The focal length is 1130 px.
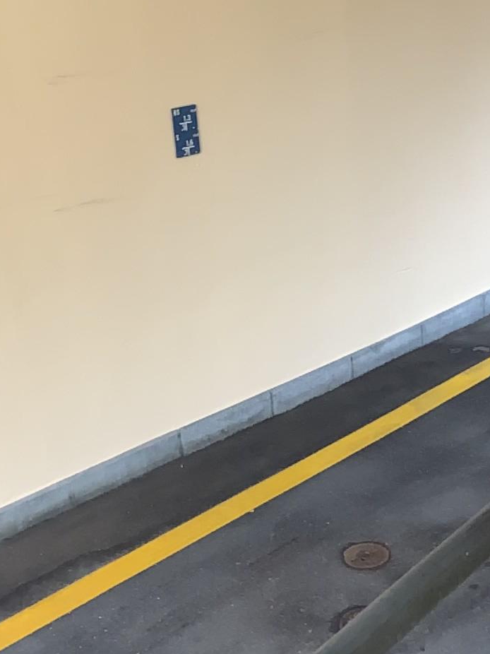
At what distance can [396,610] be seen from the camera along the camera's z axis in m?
0.99

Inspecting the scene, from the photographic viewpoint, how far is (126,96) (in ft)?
16.2

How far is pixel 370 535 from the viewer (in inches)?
182

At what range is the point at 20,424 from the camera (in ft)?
16.2

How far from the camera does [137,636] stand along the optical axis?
13.8ft

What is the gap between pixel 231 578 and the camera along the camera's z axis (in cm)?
454

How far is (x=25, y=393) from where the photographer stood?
492 centimetres
